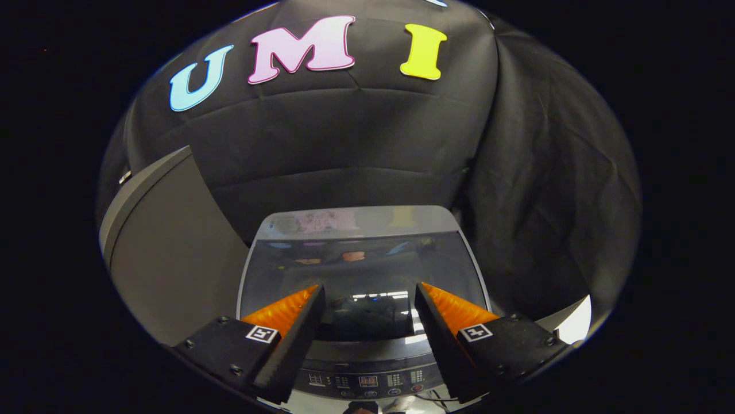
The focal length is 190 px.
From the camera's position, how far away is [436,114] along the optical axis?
55.9 centimetres

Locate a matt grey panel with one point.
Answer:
[166, 253]

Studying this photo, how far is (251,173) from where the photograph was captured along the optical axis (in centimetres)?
60.3

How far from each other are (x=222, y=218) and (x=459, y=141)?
2.655 feet

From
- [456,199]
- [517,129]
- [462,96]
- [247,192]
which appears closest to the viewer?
[517,129]

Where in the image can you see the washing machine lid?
(362, 270)

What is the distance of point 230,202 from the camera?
66.7 centimetres

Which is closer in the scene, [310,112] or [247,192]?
[310,112]

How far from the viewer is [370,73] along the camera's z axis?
43.1cm

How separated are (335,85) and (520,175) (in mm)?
712

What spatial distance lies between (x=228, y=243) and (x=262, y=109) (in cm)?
51.0

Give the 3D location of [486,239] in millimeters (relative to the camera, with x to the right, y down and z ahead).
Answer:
(502, 121, 701)

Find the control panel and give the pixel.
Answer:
(367, 380)

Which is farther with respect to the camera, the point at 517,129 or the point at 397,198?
the point at 397,198

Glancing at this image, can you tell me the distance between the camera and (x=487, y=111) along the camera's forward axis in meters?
0.54

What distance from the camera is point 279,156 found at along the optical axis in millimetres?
587

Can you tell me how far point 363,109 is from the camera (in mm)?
525

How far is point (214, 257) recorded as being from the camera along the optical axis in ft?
0.66

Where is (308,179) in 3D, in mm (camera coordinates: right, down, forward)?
(-239, -157, 678)

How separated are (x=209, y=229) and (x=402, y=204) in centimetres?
76.1
